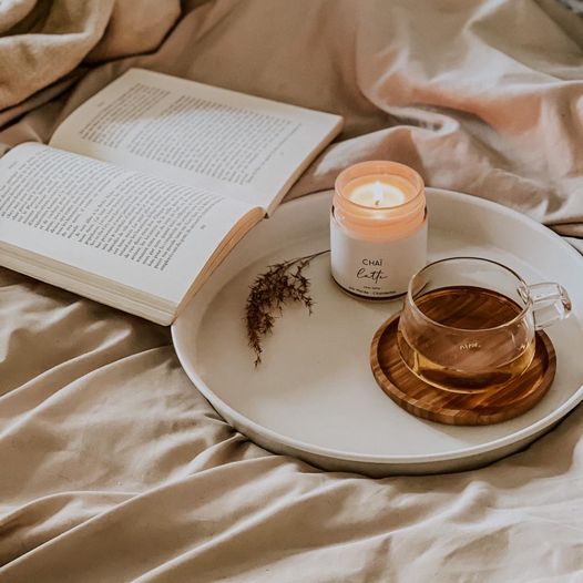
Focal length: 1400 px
Please check if the round wood coaster's width goes beyond 70 millimeters.
(A) Yes
(B) No
A
Please work out how wide the dried flower sprig is.
(A) 30 millimeters
(B) 11 millimeters
(C) 48 millimeters
(D) 18 millimeters
C
The white candle jar less wide than 31 millimeters?
(A) No
(B) Yes
A
Give me the width of the glass teacup, please.
(A) 944 millimeters
(B) 475 millimeters
(C) 239 millimeters
(D) 120 millimeters
D
How do the candle label and the book page near (197, 135) compare in size? Which is bigger?
(A) the book page
(B) the candle label
A
